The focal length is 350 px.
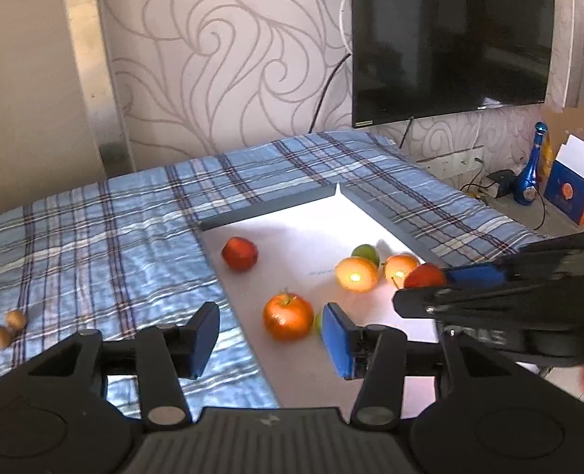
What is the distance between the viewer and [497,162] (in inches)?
46.05

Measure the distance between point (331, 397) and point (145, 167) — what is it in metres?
0.583

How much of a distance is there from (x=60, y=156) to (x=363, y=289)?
0.543 meters

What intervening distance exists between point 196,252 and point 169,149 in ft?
1.184

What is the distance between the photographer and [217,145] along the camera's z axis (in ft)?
2.287

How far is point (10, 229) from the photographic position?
394 mm

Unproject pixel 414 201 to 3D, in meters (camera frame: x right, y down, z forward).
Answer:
(0.162, -0.046, 0.446)

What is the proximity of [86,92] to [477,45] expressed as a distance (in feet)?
3.005

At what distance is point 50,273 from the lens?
0.355 metres

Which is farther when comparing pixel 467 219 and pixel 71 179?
pixel 71 179

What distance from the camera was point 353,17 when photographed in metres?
0.575

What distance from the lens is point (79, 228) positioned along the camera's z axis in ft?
1.386

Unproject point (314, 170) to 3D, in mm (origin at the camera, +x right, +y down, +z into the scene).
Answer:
(34, -101, 530)

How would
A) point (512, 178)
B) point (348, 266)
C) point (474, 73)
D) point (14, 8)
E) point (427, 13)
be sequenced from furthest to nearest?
point (512, 178)
point (474, 73)
point (427, 13)
point (14, 8)
point (348, 266)

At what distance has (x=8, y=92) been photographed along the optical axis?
406 millimetres

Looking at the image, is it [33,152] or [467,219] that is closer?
[467,219]

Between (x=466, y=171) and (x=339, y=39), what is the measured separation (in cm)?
68.4

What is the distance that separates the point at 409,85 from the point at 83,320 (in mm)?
762

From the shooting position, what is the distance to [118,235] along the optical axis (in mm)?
414

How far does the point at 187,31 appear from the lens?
543 mm

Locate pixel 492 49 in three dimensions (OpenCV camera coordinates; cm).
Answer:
(57.6, -52.0, 77.4)

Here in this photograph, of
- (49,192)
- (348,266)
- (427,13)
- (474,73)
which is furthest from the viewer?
(474,73)

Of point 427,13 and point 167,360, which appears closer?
point 167,360
